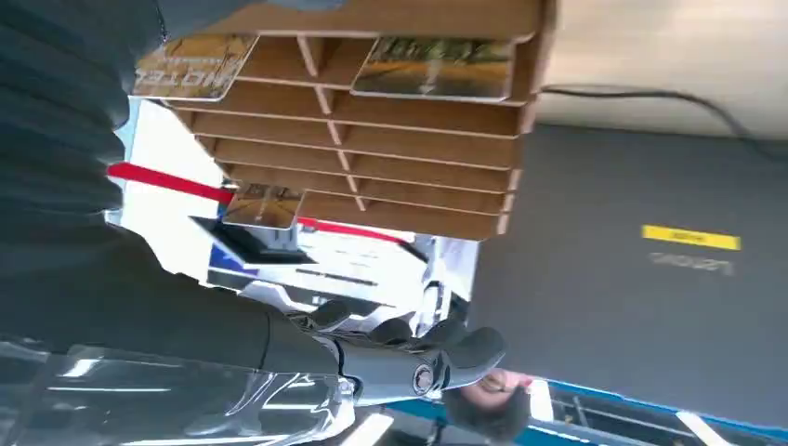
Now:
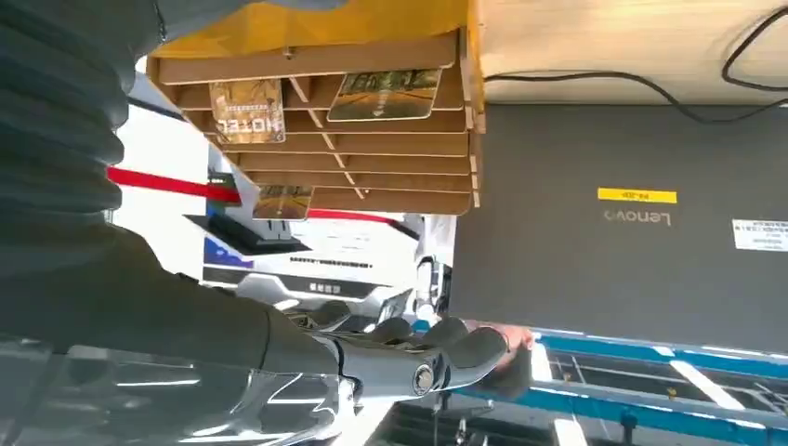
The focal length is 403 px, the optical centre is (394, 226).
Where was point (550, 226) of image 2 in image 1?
[587, 264]
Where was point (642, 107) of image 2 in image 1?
[705, 139]
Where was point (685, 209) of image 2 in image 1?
[748, 258]
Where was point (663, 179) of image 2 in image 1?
[722, 222]
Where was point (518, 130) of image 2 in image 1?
[555, 153]
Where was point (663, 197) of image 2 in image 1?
[723, 242]
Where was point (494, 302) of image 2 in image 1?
[516, 347]
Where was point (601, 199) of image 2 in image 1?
[648, 238]
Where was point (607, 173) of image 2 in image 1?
[658, 210]
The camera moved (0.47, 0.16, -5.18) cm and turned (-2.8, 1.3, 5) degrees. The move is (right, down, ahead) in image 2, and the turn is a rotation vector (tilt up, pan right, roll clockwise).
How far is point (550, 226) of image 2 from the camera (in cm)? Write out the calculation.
In image 1: (587, 264)
Lens distortion: small
Corrected for the turn = (587, 264) rotated by (2.8, -1.3, -5) degrees = (577, 228)
Disparity in x = 577 - 550 = 27 px
Pixels from centre = 577 - 394 = 183 px
Depth = (focal length * move right - pixels from centre * move ahead) / disparity = (403 * 0.47 - 183 * (-5.18)) / 27 = (189.41 - (-947.94)) / 27 = 1137.35 / 27 = 42.1 cm
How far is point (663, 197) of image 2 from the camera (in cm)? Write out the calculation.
In image 1: (723, 242)
Lens distortion: small
Corrected for the turn = (723, 242) rotated by (2.8, -1.3, -5) degrees = (708, 194)
Disparity in x = 708 - 663 = 45 px
Pixels from centre = 708 - 394 = 314 px
Depth = (focal length * move right - pixels from centre * move ahead) / disparity = (403 * 0.47 - 314 * (-5.18)) / 45 = (189.41 - (-1626.52)) / 45 = 1815.93 / 45 = 40.4 cm
